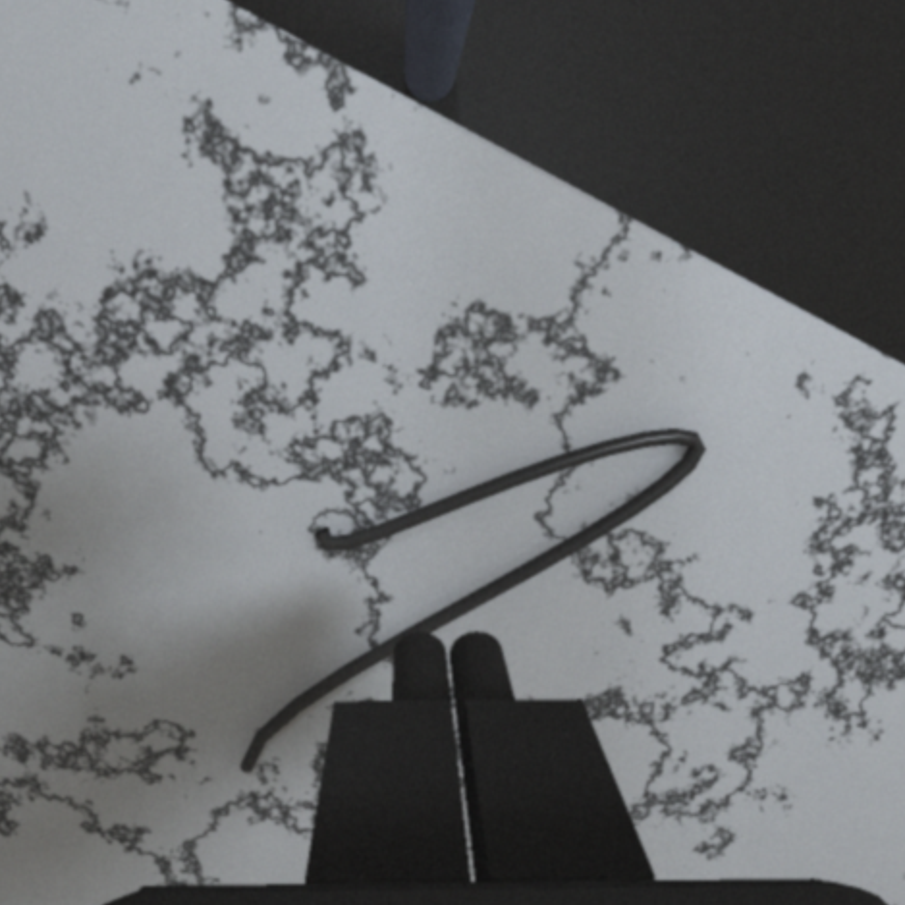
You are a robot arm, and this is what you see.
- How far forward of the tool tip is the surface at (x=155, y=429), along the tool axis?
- Approx. 8.8 centimetres.
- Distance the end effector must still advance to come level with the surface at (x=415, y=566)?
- I'd say 8.8 centimetres.
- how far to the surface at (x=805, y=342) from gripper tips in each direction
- Go 13.8 centimetres to the right, 6.6 centimetres up and 9.0 centimetres forward.
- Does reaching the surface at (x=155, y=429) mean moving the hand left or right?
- Left.
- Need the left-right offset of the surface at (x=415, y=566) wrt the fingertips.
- Close to 0.6 centimetres to the left.
